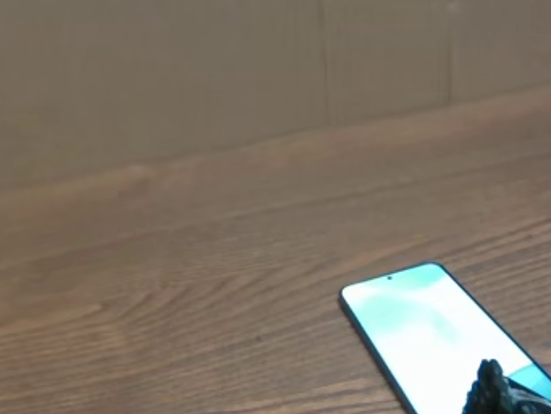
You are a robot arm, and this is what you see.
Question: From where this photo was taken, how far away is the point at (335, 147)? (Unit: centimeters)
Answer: 58.4

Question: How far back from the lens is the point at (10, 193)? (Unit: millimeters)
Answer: 595

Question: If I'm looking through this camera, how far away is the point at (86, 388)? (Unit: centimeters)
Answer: 32.3

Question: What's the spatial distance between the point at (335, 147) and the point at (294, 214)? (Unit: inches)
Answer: 5.4

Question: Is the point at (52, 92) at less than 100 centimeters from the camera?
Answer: Yes.

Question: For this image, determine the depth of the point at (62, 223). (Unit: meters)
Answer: 0.515

